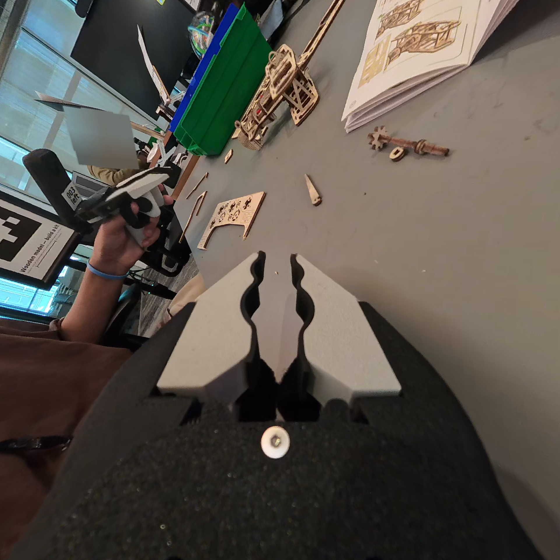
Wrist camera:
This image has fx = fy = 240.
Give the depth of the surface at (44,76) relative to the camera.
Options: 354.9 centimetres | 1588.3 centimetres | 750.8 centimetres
354.9 centimetres
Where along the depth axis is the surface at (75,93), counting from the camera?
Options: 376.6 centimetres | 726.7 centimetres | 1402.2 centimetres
376.6 centimetres
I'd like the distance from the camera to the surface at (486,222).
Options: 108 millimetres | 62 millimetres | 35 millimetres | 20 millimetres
108 millimetres
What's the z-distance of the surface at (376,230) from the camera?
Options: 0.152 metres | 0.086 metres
0.152 metres
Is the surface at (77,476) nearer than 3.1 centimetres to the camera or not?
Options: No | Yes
No
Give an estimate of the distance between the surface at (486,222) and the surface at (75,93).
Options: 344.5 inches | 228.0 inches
228.0 inches
